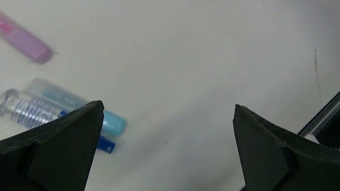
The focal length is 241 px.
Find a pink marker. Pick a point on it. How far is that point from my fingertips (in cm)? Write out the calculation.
Where the fingertips would meet: at (166, 109), depth ≈ 14.9 cm
Pink marker: at (21, 35), depth ≈ 27.7 cm
Ahead = object depth - fingertip depth = 27.7 - 14.9 = 12.8 cm
Right of the fingertips ≈ -17.5 cm
Down from the fingertips ≈ -7.1 cm
Distance = √(ahead² + right² + down²) = √(12.8² + (-17.5)² + (-7.1)²) = 22.8 cm
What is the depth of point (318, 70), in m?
0.427
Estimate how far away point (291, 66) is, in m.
0.411
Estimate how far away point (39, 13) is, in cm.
30.6
